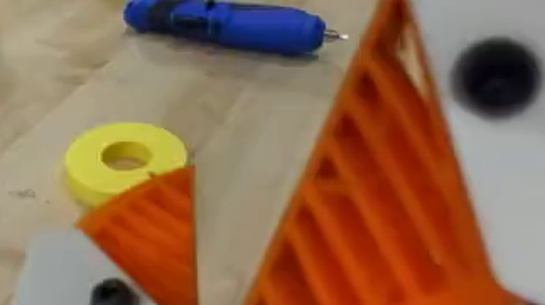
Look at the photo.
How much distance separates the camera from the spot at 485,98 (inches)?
About 4.2in
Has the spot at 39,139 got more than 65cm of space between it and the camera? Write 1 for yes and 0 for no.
0
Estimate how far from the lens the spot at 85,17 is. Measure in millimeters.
About 669mm
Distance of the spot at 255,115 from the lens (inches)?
About 21.2in
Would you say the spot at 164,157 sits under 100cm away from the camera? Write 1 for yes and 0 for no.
1
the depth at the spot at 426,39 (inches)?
About 4.3in
